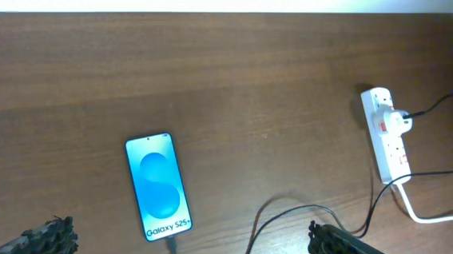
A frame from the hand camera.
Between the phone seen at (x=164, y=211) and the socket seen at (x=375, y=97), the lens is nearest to the phone.
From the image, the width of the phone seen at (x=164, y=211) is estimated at 7.3 cm.
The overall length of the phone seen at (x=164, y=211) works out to 15.7 cm.
